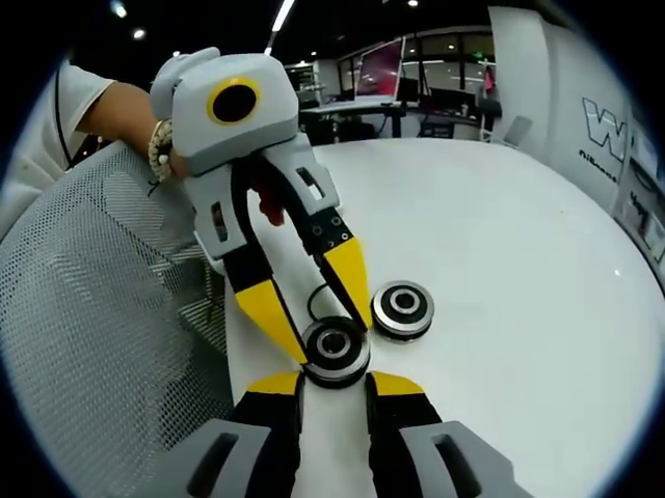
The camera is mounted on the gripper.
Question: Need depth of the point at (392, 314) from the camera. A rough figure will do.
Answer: 0.13 m.

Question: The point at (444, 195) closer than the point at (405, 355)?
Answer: No.

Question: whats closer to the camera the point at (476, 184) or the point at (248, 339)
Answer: The point at (248, 339).

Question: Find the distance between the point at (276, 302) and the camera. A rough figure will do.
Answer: 0.11 m.

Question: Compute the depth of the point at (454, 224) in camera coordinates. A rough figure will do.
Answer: 0.23 m.

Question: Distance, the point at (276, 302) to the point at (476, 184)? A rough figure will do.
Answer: 0.40 m.

